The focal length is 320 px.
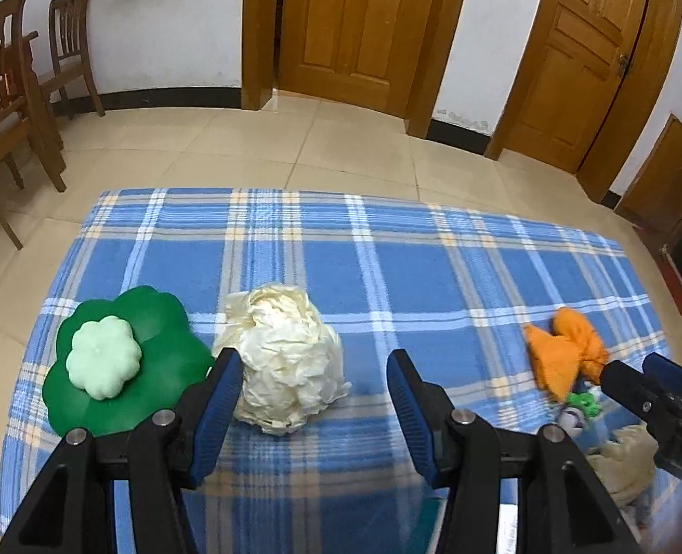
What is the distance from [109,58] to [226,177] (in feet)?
4.217

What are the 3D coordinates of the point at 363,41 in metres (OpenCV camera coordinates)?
(0.143, -1.265, 1.379)

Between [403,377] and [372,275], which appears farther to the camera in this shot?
[372,275]

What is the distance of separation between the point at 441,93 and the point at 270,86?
95.1cm

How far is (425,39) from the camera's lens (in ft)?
3.992

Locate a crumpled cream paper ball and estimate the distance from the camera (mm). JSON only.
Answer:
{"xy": [286, 356], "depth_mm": 116}

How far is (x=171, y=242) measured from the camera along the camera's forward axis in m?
0.190

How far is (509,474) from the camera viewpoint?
0.209 feet

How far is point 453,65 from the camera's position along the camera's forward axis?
1207 mm

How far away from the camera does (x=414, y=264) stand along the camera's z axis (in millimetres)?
209

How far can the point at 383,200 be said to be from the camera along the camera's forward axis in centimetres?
23.7

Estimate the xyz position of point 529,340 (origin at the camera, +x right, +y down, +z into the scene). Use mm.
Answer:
(124, 41, 180)

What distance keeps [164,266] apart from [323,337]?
12.0 cm

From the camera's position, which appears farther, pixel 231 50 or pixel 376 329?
pixel 231 50

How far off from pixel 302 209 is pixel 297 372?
139mm

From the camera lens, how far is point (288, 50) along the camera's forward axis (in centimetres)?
149.2

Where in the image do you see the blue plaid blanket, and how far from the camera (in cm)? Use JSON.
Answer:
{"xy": [427, 273], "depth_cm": 20.6}

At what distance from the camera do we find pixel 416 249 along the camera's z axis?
218mm
